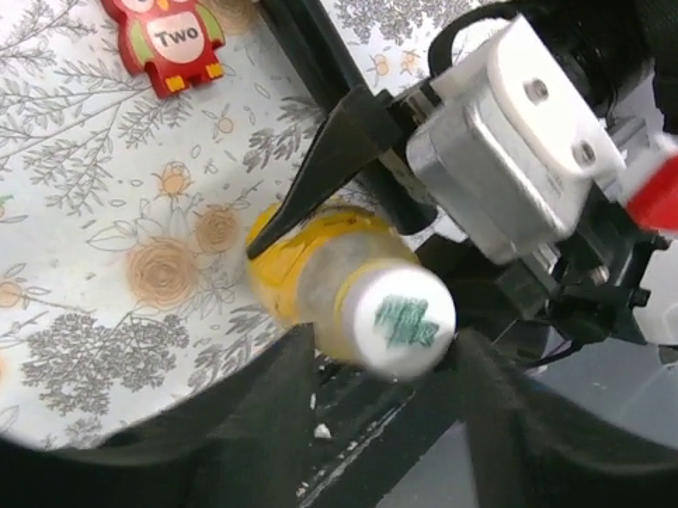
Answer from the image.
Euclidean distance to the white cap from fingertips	0.9 cm.
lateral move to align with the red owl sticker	Left by 12.0 cm.
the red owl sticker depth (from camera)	29.6 cm.
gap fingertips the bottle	2.7 cm.
